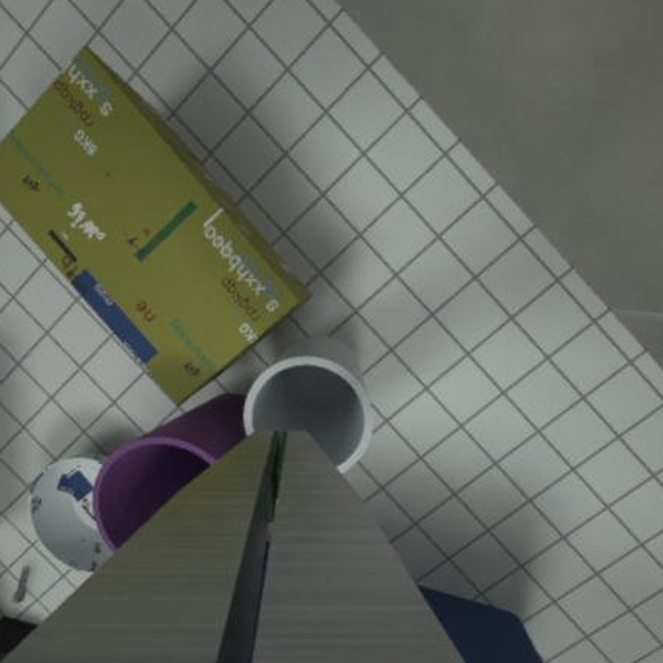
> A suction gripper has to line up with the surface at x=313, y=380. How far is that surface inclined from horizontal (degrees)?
0
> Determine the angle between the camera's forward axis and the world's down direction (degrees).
8
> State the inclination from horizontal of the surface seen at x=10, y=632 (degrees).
90
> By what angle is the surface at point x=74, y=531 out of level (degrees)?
48
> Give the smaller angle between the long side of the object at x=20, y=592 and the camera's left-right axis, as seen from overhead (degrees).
70
